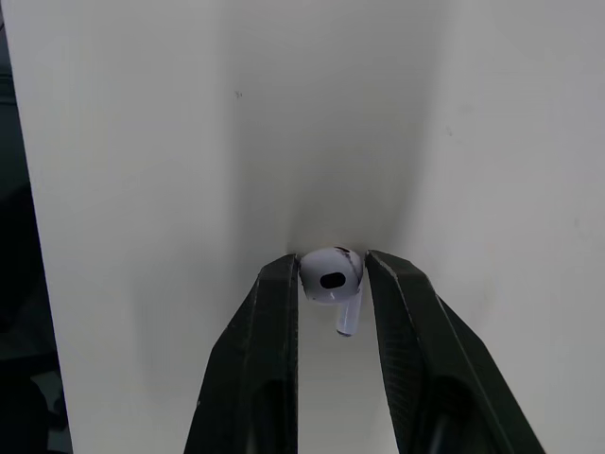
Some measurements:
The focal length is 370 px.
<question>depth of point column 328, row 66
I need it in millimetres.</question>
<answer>83 millimeters</answer>
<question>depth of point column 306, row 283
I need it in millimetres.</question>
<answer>91 millimeters</answer>
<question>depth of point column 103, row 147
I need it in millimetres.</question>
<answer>86 millimeters</answer>
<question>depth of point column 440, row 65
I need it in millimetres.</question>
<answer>84 millimeters</answer>
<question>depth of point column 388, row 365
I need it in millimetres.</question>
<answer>78 millimeters</answer>
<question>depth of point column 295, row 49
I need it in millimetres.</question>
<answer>81 millimeters</answer>
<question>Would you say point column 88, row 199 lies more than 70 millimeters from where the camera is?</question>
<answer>yes</answer>
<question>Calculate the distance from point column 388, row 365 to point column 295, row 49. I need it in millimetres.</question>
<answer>71 millimeters</answer>
